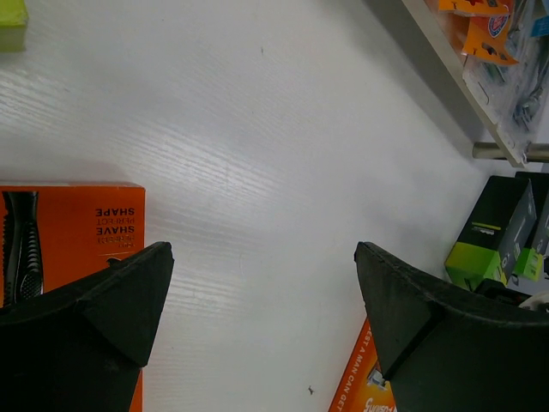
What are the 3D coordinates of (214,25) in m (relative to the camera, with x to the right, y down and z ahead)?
(-0.041, -0.121, 0.218)

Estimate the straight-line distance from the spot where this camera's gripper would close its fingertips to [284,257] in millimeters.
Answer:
145

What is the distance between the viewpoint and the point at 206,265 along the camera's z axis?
0.246 m

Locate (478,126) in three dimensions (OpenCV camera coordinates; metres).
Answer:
(0.291, -0.122, 0.481)

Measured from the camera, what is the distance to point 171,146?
0.705 feet

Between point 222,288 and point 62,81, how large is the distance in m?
0.168

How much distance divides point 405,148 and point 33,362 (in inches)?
14.92

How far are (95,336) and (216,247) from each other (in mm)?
161

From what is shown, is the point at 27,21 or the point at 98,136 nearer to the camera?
the point at 27,21

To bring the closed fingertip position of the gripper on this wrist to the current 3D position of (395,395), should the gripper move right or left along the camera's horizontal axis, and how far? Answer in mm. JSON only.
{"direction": "right", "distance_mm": 43}

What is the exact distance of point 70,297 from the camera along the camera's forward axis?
8.5cm

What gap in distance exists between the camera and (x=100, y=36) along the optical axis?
0.180 metres

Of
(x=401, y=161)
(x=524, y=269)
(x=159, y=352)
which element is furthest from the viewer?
(x=524, y=269)

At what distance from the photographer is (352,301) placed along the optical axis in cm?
36.4

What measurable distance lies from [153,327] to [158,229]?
10.1 centimetres

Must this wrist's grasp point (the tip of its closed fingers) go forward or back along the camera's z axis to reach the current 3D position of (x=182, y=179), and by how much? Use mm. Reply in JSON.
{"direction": "forward", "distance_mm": 74}

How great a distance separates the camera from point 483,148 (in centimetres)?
47.6

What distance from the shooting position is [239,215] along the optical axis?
25.6 cm

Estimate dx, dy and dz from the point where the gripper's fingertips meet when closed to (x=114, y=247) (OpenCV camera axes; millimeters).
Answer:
(-82, 4, 30)

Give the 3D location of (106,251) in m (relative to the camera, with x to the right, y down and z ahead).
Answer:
(-0.090, 0.022, 0.177)

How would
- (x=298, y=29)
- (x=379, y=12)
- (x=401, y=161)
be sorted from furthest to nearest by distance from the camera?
(x=401, y=161) → (x=379, y=12) → (x=298, y=29)

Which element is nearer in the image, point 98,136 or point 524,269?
point 98,136

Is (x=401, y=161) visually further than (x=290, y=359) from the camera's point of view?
Yes

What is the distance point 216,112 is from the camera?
23.0 cm

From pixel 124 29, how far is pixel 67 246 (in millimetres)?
123

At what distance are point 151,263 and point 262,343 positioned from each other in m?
0.197

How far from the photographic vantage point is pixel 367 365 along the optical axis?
364mm
